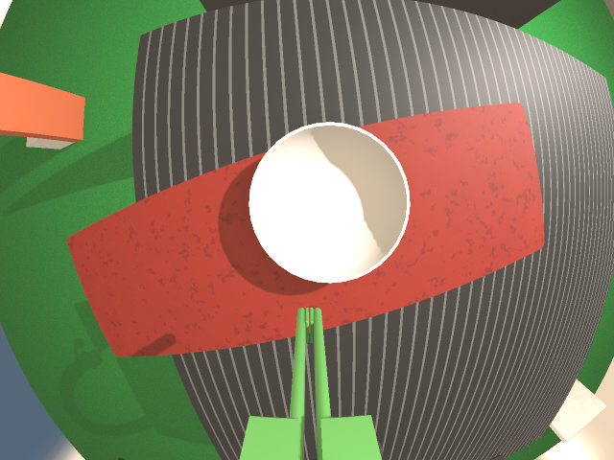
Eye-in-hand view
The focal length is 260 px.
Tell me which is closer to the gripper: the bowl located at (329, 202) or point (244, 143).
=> The bowl.
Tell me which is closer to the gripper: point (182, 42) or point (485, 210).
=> Point (485, 210).
